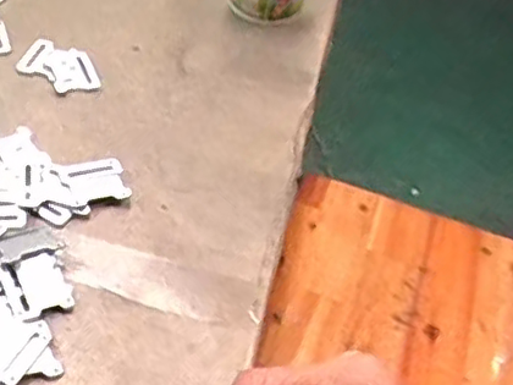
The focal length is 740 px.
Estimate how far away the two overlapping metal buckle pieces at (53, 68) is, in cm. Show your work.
Edge pixels: (27, 49), (100, 88)
True size ≈ 7.8 cm
Size in pixels = √((100 - 27)² + (88 - 49)²) = 83 px
Distance from the camera = focal length × true size / size in pixels = 740 × 7.8 / 83 = 69.5 cm
